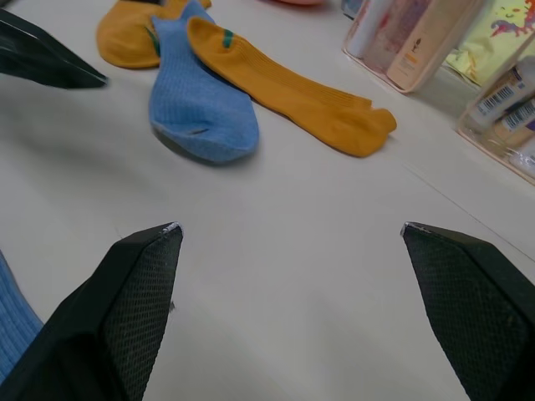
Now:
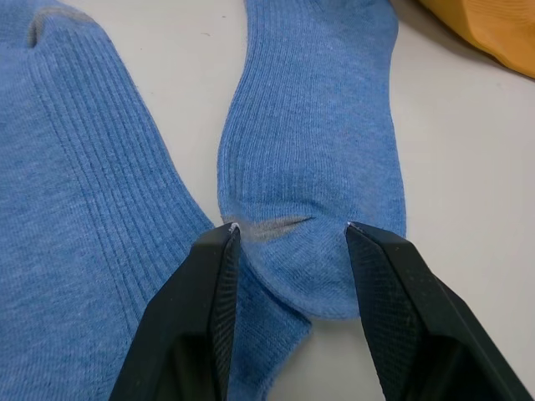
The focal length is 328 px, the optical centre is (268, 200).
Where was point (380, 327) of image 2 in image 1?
on the gripper
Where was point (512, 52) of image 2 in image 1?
[327, 138]
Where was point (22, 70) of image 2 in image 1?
out of view
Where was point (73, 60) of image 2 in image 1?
out of view
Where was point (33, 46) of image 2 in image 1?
out of view
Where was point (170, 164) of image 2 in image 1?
[13, 295]
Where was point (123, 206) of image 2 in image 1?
out of view
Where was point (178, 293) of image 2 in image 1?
on the gripper
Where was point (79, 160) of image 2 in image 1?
out of view
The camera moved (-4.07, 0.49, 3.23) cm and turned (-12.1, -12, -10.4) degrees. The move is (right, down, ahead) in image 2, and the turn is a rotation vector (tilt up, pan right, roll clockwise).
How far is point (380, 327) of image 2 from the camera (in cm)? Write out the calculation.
Same point in image 1: it moves with the camera, so can't triangulate
Depth ~ 7.2 cm
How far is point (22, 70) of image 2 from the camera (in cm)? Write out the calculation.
Same point in image 1: out of view, so can't triangulate
Depth ~ 13.0 cm
